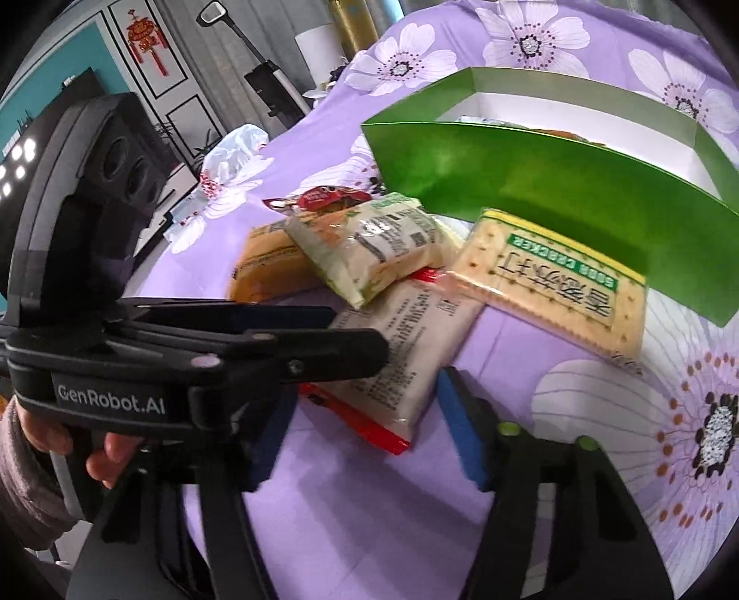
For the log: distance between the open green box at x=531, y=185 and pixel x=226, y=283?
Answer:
229 millimeters
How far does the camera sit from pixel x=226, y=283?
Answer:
214 millimeters
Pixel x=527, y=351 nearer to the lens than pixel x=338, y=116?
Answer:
Yes
